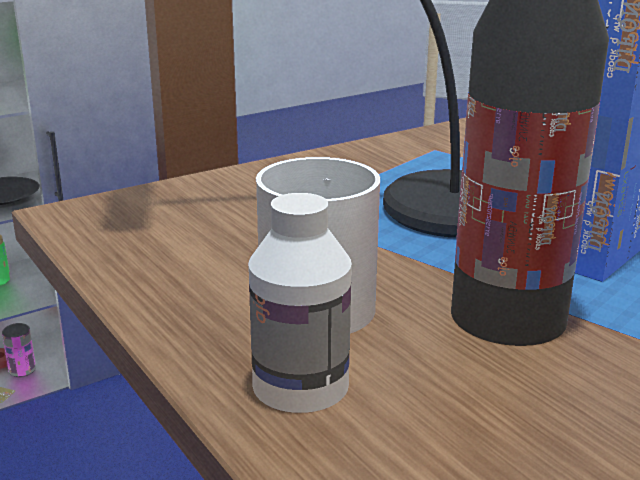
Which is at a greater distance from the camera, the bottle at (300,309) or the spot at (246,139)?

The spot at (246,139).

Give me the depth of the spot at (242,334).

54.1 centimeters.

Is the spot at (404,194) farther from the camera than the spot at (594,226), or is it the other way around?

The spot at (404,194).

Between the spot at (39,329) and the spot at (489,302), which is at greater depth?

The spot at (39,329).

What is the distance between the camera and the spot at (608,144)?

57.1 centimeters.

